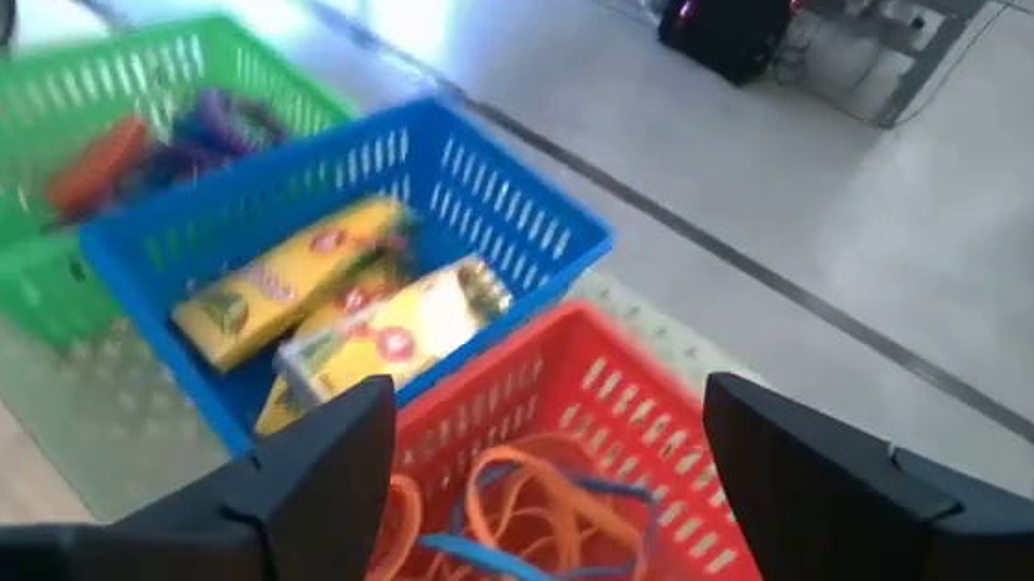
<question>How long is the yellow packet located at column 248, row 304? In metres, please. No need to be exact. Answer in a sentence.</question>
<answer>Tip to tip, the yellow packet located at column 248, row 304 measures about 0.09 m.</answer>
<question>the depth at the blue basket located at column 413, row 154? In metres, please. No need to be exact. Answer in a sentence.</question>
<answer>In camera coordinates, the blue basket located at column 413, row 154 has a depth of 0.27 m.</answer>
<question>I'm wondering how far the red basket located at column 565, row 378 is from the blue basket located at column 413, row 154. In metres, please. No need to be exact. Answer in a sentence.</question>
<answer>Taking depth into account, the blue basket located at column 413, row 154 and the red basket located at column 565, row 378 are 0.13 m apart.</answer>
